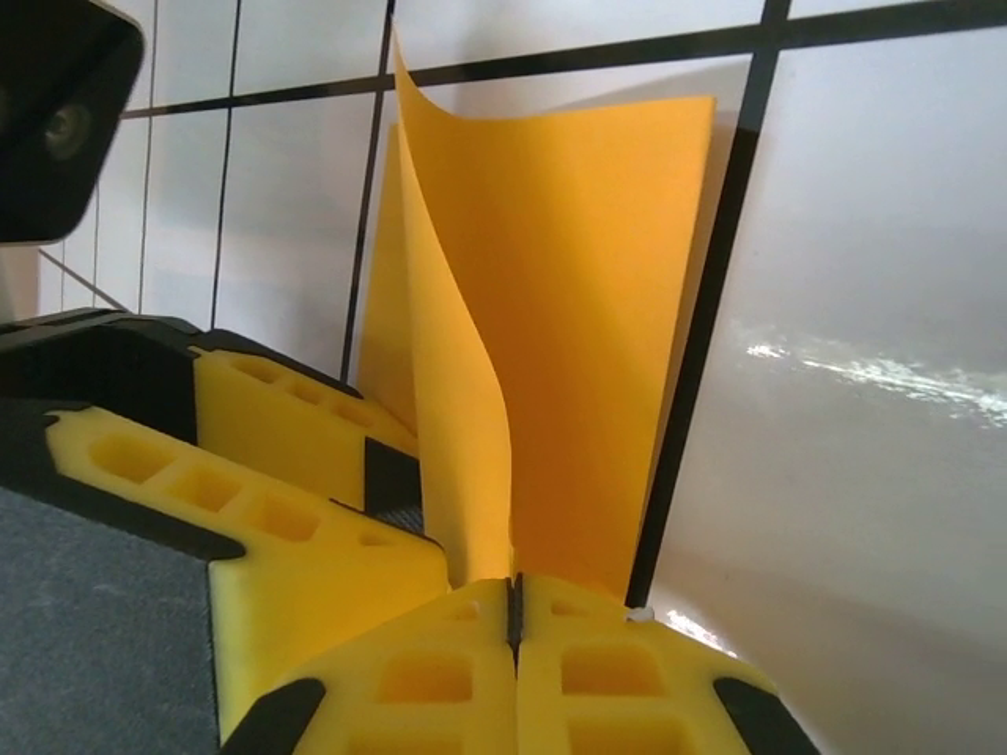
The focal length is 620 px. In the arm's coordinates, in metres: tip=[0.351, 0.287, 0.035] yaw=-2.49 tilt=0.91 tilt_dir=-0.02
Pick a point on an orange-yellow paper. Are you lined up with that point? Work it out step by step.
Orange-yellow paper: at (551, 224)
Going straight down, the gripper lands at: (601, 586)
Gap right in the image ≈ -0.006 m
Gap up in the image ≈ 0.065 m
Image right, in the arm's axes = (cos(yaw), sin(yaw)) = (cos(-2.49), sin(-2.49)) = (-0.795, -0.606)
Image up, in the arm's axes = (-sin(yaw), cos(yaw)) = (0.606, -0.795)
Move = gap right × image right + gap up × image up = -0.006 × (-0.795, -0.606) + 0.065 × (0.606, -0.795) = (0.044, -0.048) m
New position = tip + move = (0.351, 0.287) + (0.044, -0.048) = (0.395, 0.239) m
Distance to move = √(0.044² + (-0.048)²) = 0.065 m
Lined up (within 0.02 m)? 0.065 ≥ 0.02, so no
